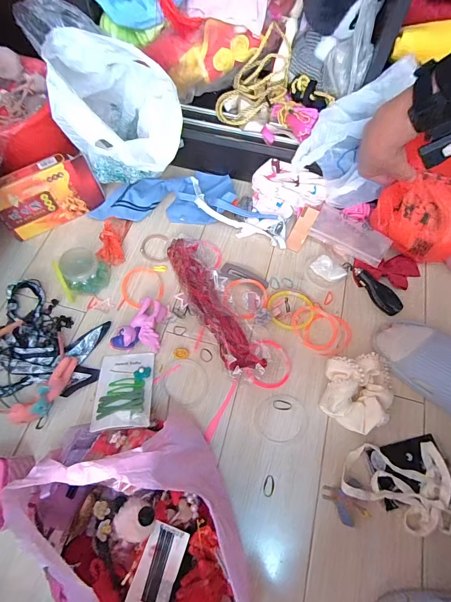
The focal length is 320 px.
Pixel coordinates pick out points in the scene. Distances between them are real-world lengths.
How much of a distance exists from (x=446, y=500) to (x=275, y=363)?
0.252m

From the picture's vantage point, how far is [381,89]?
46.5 centimetres

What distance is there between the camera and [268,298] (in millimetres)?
515

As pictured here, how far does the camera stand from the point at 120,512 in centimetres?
31.1

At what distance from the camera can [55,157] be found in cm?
50.3

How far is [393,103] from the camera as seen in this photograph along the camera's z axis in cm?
38.4

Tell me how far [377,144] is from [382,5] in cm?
27.1

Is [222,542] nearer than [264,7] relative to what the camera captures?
Yes

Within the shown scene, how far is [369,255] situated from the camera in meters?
0.517

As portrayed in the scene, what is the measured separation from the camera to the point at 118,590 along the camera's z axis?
0.990 feet

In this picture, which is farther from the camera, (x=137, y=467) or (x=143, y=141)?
(x=143, y=141)

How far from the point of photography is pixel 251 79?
0.570 metres

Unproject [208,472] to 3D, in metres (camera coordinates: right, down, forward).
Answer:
(-0.019, 0.192, 0.355)

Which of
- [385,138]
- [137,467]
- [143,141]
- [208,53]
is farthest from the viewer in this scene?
[208,53]

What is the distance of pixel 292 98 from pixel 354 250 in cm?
27.4

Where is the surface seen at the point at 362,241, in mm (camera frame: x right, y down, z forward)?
(238, -103, 549)

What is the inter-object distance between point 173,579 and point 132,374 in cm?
23.1

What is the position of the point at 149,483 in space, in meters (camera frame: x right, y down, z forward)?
(-0.063, 0.153, 0.266)

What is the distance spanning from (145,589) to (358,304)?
0.450m

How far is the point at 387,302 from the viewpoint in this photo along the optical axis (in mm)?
511

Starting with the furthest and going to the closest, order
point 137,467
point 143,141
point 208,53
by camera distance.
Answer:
point 208,53, point 143,141, point 137,467

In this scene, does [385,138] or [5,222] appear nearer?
[385,138]

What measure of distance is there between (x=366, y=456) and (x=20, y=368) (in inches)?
18.94
